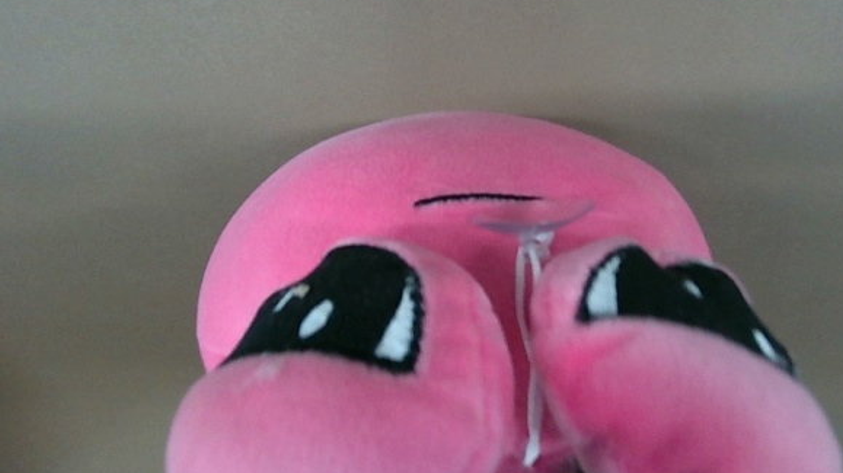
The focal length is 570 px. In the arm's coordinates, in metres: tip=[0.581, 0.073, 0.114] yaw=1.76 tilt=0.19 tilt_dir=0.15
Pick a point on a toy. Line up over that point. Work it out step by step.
Toy: at (373, 422)
Spot straight below the gripper: (446, 288)
Gap right in the image ≈ -0.003 m
Gap up in the image ≈ 0.057 m (measured parallel to the ground, though from here the point appears below the landing spot)
Image right, in the arm's axes = (cos(yaw), sin(yaw)) = (cos(1.76), sin(1.76)) = (-0.188, 0.982)
Image up, in the arm's axes = (-sin(yaw), cos(yaw)) = (-0.982, -0.188)
Move = gap right * image right + gap up * image up = -0.003 * (-0.188, 0.982) + 0.057 * (-0.982, -0.188) = (-0.055, -0.014) m
Target = tip + move = (0.581, 0.073) + (-0.055, -0.014) = (0.526, 0.059) m
Length of the move = sqrt((-0.055)^2 + (-0.014)^2) = 0.057 m
Already lined up (within 0.02 m)? 0.057 >= 0.02, so no
